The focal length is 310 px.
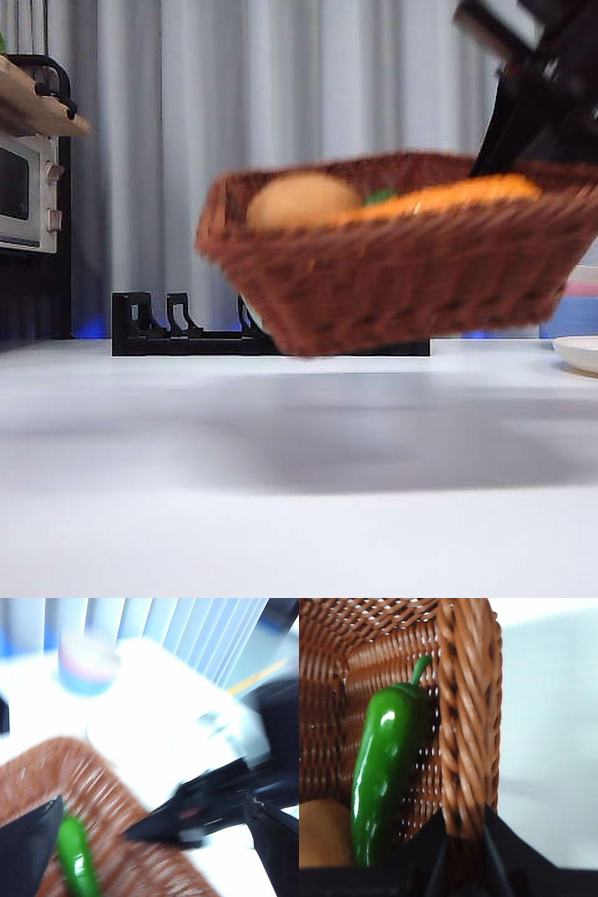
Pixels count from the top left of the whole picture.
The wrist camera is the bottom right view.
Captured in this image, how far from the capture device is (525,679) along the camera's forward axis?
0.996 feet

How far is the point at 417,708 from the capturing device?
17.8 centimetres

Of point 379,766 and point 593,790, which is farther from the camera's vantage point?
point 593,790

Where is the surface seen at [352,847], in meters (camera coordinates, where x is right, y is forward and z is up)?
(-0.056, 0.188, -0.059)

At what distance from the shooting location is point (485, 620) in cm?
11.3

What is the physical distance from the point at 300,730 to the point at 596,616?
27.3 cm

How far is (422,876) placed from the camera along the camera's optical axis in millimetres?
76

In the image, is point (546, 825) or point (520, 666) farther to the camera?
point (520, 666)

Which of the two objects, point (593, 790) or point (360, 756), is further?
point (593, 790)

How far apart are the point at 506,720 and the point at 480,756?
204 millimetres

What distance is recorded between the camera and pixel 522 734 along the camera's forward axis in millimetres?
290

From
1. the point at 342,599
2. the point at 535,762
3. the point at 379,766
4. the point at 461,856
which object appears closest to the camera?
the point at 461,856

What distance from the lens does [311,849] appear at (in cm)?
17.2

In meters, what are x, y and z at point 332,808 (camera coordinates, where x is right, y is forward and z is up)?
(-0.074, 0.203, -0.039)

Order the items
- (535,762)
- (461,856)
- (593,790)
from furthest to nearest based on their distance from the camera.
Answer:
1. (535,762)
2. (593,790)
3. (461,856)

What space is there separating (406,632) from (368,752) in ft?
0.292

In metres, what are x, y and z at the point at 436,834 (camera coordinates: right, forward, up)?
(-0.004, 0.099, -0.028)

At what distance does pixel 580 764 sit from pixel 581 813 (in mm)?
40

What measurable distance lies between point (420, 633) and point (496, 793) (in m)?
0.121

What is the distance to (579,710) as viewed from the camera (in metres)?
0.265

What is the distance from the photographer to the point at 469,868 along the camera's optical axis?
105 millimetres

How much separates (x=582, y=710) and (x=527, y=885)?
230 mm

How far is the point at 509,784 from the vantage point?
11.20 inches
